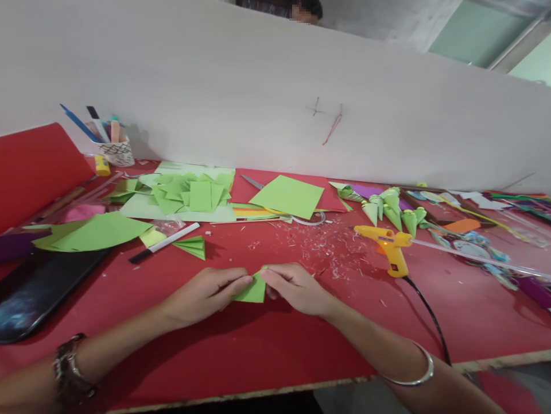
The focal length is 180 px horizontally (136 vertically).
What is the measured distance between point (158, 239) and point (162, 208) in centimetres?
8.8

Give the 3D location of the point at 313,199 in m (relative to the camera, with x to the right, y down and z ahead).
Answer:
(0.095, -0.025, 0.458)

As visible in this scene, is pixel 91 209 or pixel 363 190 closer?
pixel 91 209

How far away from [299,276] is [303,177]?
44.5 cm

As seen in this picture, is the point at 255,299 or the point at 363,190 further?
the point at 363,190

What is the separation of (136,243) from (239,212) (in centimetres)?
19.2

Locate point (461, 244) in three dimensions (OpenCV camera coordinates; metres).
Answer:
(0.453, 0.120, 0.458)

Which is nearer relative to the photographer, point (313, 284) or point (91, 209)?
point (313, 284)

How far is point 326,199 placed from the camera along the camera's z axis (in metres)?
0.507

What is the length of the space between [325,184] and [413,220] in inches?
10.20

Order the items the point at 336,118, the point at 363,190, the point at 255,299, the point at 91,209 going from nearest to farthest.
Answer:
the point at 255,299 → the point at 91,209 → the point at 336,118 → the point at 363,190

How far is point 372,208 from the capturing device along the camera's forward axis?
486 mm

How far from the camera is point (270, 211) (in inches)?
16.18

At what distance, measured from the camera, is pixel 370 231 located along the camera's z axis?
359mm

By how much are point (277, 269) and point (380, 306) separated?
19.8cm

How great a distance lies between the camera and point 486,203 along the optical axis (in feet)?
2.380

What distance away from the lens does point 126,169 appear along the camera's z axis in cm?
46.3

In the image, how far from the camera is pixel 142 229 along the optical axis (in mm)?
299

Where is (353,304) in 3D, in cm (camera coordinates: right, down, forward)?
(11.7, 19.5, 28.0)

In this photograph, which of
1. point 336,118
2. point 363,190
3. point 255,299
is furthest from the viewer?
point 363,190

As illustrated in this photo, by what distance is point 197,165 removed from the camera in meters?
0.538

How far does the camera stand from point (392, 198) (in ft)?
1.667

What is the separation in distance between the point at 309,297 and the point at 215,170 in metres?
0.490
